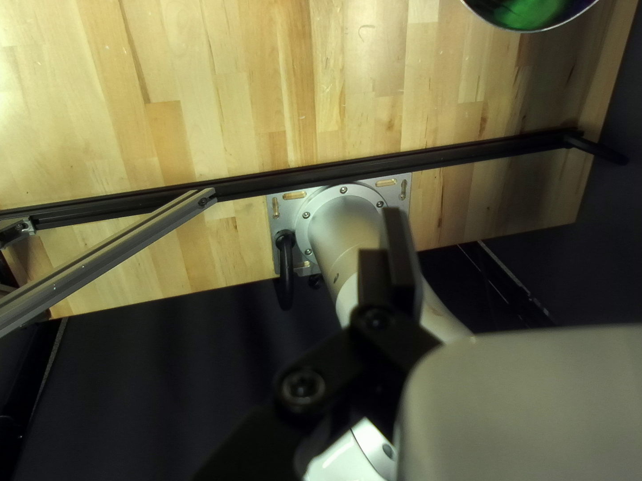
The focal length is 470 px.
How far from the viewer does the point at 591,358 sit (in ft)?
0.236

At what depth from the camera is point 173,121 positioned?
1.647 ft

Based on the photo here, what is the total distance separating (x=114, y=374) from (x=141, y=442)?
147 mm

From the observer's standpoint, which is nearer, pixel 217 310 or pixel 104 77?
pixel 104 77

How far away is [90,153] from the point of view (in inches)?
19.66

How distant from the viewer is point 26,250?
540 mm

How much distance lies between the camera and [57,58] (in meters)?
0.446

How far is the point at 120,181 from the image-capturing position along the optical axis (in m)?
0.523

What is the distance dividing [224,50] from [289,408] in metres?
0.454

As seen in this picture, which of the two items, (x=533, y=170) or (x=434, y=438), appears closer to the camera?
(x=434, y=438)

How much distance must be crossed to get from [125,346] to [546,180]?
742 mm

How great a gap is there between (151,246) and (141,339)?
0.346 metres

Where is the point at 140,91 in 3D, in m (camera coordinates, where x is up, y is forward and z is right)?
(0.149, 0.478, -0.180)

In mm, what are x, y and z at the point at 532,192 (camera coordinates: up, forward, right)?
(69, 668, 304)

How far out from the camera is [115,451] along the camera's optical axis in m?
0.686

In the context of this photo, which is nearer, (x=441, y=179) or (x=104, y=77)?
(x=104, y=77)

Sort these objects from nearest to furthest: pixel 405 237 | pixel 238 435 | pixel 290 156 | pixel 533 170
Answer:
1. pixel 238 435
2. pixel 405 237
3. pixel 290 156
4. pixel 533 170

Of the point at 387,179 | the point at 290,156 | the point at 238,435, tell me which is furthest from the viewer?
the point at 387,179

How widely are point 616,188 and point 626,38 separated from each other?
0.195m

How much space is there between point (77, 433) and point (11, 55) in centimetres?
53.5

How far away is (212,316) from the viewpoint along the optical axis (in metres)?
0.888

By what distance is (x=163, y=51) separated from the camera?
1.521ft

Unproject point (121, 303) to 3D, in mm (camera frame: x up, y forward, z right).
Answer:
(-79, 603, -250)
